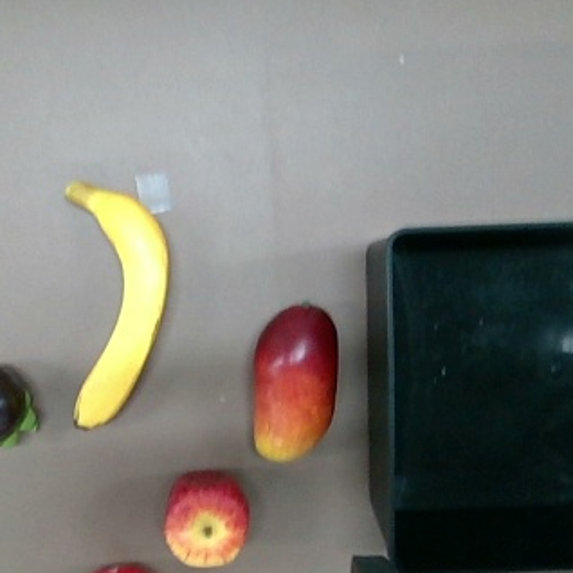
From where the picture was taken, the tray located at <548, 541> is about 51 cm away.
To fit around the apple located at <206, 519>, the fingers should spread 6 cm.
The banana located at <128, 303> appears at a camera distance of 53 cm.
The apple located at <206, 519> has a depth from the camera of 51 cm.
